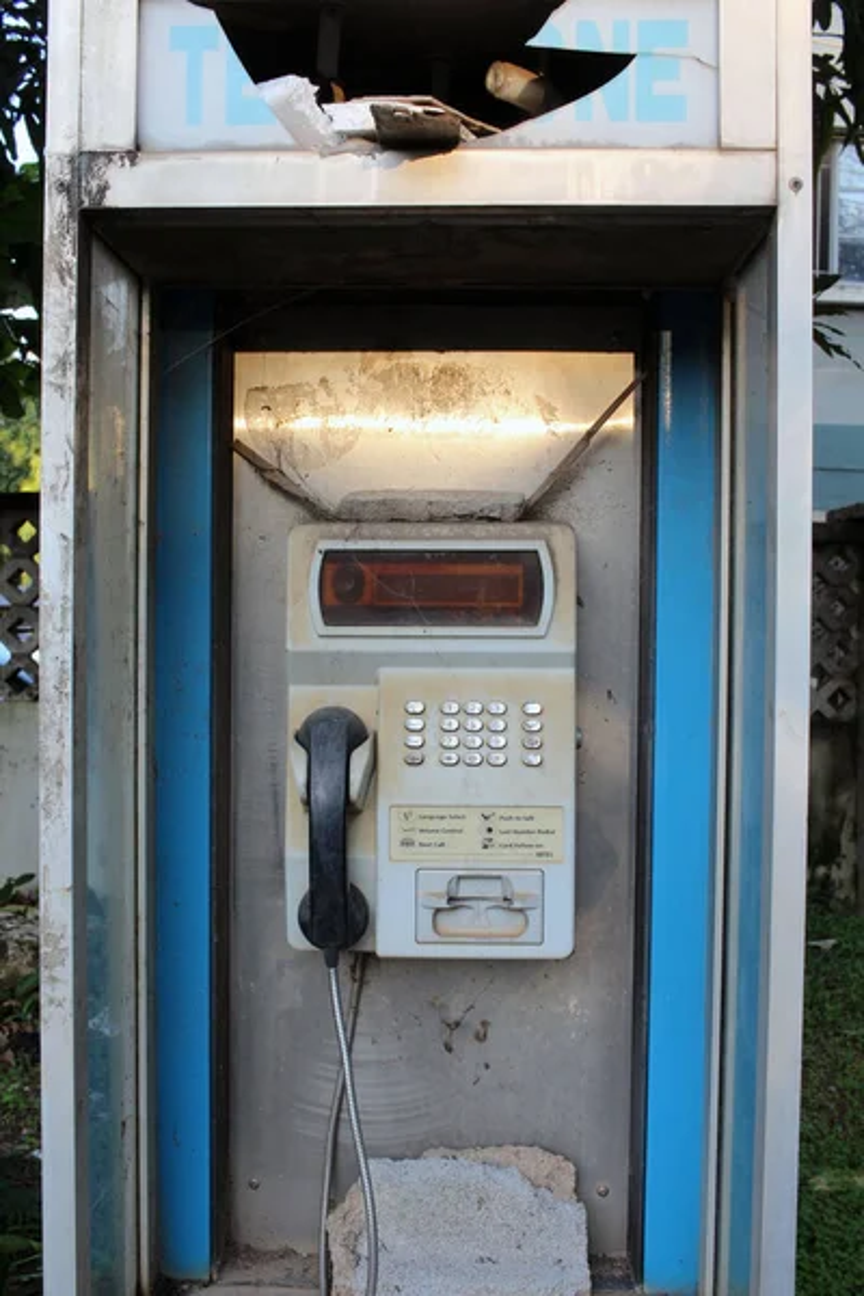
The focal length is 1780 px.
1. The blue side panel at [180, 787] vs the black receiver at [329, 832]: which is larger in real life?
The blue side panel
